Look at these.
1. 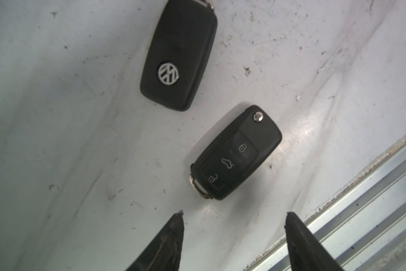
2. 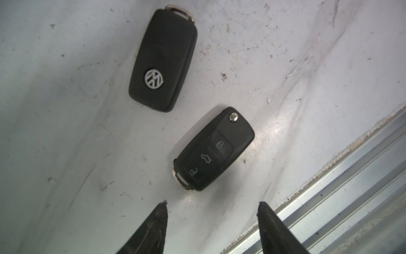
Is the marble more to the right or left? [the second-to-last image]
right
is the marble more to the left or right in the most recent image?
right
